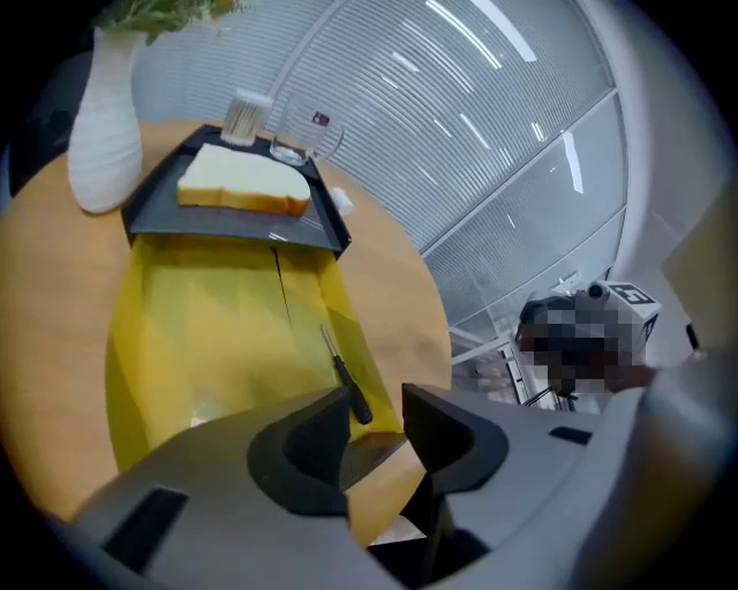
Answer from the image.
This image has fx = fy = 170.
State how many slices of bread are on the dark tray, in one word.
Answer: One
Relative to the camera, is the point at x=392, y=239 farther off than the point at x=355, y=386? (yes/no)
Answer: yes
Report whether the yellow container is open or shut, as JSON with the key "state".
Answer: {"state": "open"}
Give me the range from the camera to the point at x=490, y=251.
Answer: 104.1 centimetres
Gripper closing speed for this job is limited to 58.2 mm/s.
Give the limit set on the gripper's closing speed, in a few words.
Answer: 58.2 mm/s
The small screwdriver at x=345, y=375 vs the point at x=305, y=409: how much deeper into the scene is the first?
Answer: 9.8 centimetres
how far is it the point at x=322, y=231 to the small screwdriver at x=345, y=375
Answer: 15.8 centimetres
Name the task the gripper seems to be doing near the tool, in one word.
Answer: Grasping
